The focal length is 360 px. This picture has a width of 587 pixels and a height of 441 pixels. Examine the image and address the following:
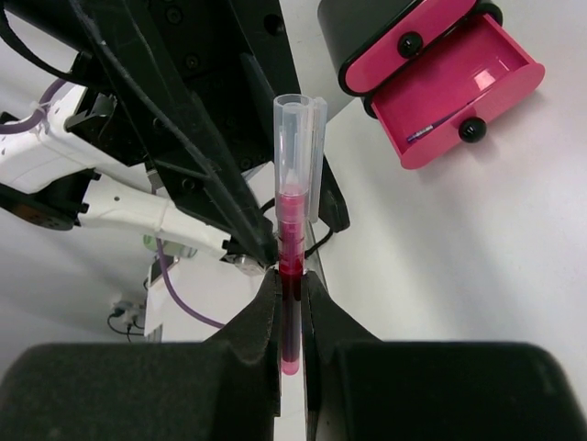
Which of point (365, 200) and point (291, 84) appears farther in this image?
point (365, 200)

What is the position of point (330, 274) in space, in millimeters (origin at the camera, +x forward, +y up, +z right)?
(587, -80, 49)

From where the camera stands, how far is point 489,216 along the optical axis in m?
0.442

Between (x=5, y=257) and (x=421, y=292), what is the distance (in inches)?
45.29

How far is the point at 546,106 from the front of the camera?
442mm

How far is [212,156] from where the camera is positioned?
0.403 feet

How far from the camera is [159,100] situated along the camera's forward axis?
0.125 meters

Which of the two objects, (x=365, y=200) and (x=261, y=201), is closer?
(x=365, y=200)

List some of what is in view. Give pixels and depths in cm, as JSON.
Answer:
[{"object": "small magenta-pink tray", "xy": [478, 69], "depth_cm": 43.9}]

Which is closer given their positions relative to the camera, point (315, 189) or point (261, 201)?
point (315, 189)

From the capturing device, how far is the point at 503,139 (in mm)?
465

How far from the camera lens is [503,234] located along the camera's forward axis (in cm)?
42.2

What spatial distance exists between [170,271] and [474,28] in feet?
2.895

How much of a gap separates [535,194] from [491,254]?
3.35 inches

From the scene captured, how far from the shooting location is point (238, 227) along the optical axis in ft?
0.425

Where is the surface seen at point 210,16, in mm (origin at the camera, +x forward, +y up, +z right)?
(149, 86, -37)

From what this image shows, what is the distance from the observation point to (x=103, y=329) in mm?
1391

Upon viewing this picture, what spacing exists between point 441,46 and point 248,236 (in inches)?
19.32
